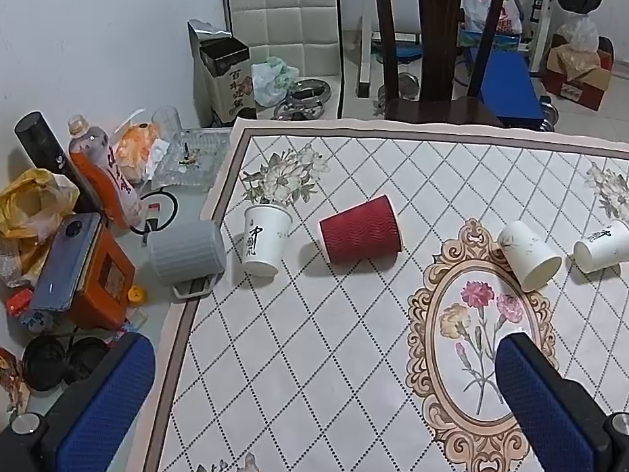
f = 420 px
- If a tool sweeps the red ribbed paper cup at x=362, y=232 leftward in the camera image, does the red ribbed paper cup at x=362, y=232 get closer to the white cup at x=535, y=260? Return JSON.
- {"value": "no"}
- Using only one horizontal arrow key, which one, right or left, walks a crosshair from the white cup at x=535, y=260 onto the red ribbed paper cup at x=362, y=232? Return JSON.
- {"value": "left"}
